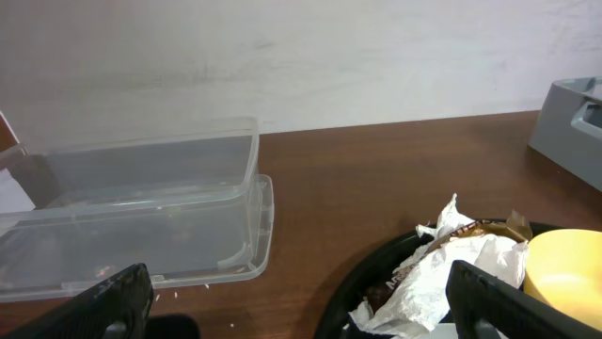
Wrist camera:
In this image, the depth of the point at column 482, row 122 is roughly 59.6 cm.
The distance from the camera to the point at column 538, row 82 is 62.0 cm.
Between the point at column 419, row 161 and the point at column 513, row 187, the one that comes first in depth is the point at column 513, row 187.
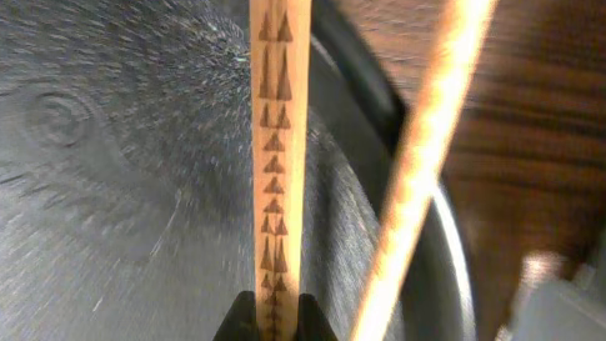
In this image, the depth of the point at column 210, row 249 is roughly 11.5 cm.
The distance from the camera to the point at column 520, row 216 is 13.1 cm.
